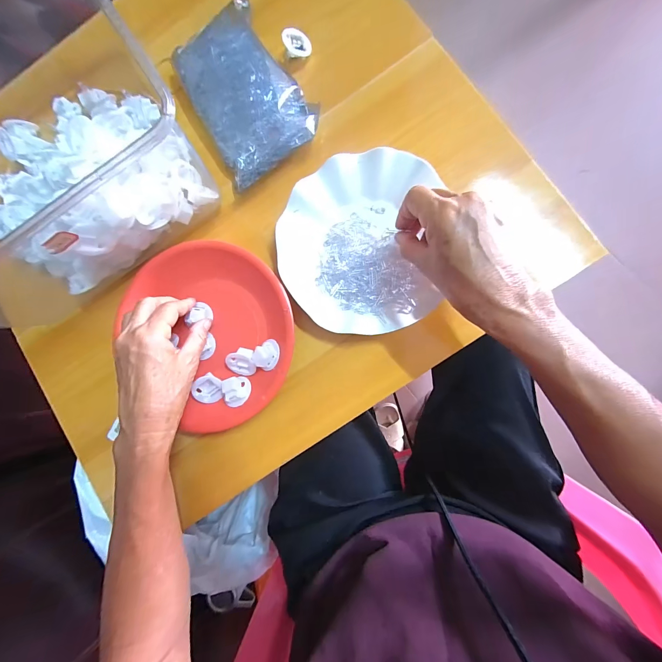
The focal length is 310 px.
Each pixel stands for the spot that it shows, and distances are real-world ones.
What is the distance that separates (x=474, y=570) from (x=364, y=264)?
0.287 m

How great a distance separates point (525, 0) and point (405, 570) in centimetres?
161.8

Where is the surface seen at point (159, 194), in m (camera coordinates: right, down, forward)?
(-0.171, -0.136, 0.311)

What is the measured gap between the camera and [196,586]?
1.727 feet

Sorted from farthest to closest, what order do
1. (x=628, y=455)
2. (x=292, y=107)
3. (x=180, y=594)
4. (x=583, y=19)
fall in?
(x=583, y=19)
(x=292, y=107)
(x=180, y=594)
(x=628, y=455)

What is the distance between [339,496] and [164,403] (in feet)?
0.814

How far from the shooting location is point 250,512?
0.571 metres

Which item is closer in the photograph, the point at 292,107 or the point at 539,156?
the point at 292,107

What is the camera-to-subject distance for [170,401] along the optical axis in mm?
267

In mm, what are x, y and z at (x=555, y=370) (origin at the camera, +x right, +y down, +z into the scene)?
(157, 28, 219)

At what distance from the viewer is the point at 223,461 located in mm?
342

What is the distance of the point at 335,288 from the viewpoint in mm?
323

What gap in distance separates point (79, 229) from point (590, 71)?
1.512 meters

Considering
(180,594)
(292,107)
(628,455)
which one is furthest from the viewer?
(292,107)

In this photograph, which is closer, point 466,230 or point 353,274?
point 466,230

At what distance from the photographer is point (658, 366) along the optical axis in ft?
2.715

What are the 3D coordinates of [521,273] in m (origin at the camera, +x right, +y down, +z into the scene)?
(0.140, -0.042, 0.229)

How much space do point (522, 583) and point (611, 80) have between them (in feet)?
4.731

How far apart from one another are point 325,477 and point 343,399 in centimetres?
12.8

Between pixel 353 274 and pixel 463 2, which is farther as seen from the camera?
pixel 463 2

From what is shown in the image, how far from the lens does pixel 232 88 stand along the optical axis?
1.100ft

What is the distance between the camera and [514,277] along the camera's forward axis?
0.742 ft

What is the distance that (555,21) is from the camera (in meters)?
1.028
